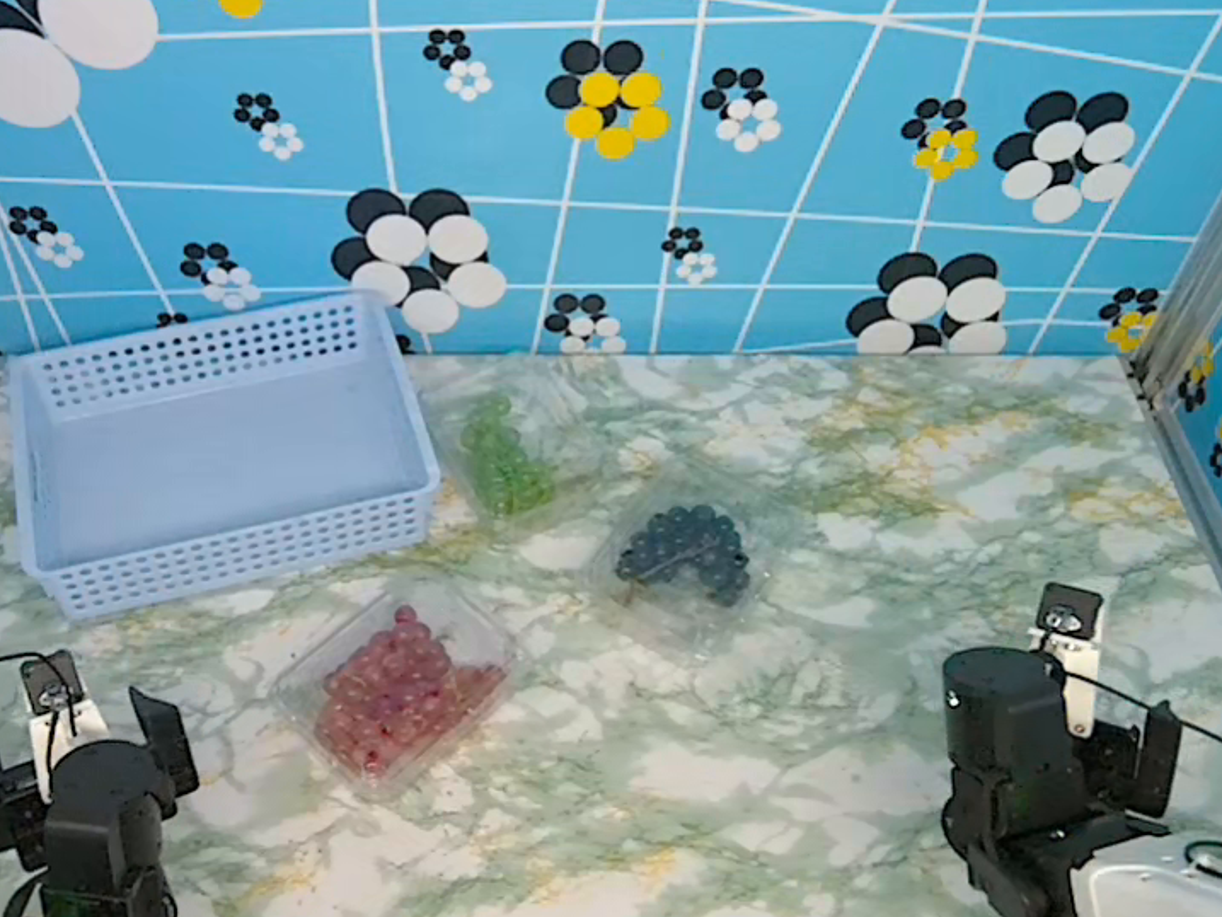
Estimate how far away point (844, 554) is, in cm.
108.8
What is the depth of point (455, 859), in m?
0.92
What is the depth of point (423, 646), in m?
0.98
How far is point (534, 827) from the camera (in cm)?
93.3
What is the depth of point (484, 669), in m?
1.00
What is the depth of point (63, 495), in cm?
111.0
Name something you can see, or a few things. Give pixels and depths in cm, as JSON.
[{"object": "green grape bunch", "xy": [501, 466], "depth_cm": 112.4}]
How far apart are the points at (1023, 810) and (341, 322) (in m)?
0.73
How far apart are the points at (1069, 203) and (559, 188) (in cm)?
45.8
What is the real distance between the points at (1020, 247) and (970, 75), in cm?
20.5
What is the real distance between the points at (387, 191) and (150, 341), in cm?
25.8
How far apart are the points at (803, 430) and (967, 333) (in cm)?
20.6
